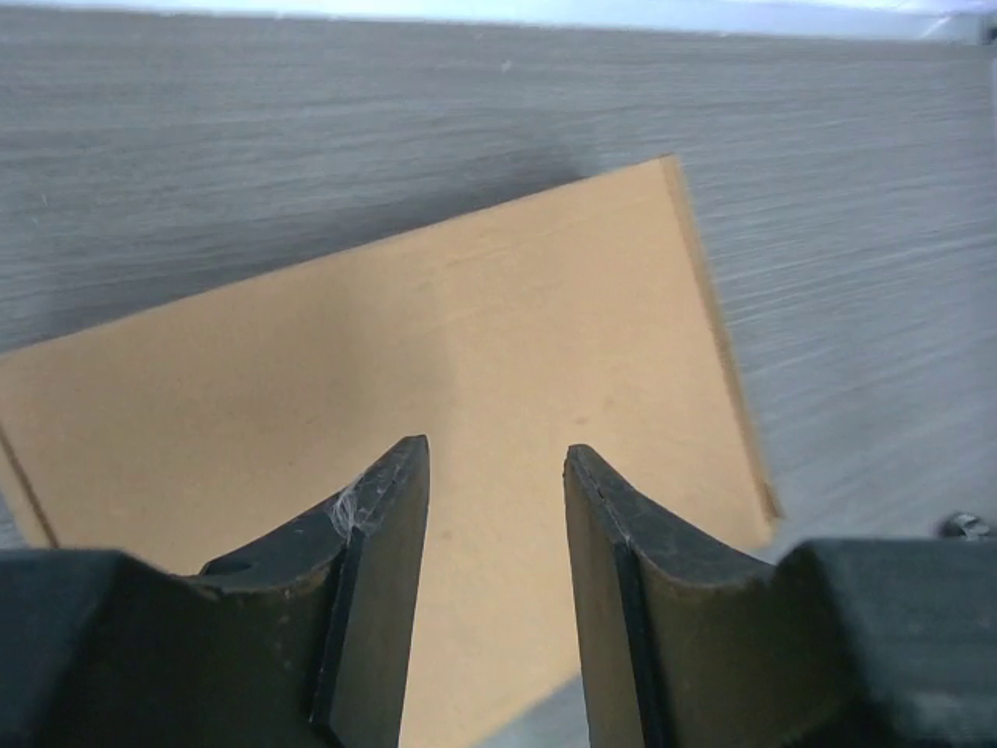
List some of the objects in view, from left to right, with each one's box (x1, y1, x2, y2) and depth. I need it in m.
brown cardboard box: [0, 157, 774, 748], 0.228 m
small black object: [939, 513, 992, 541], 0.447 m

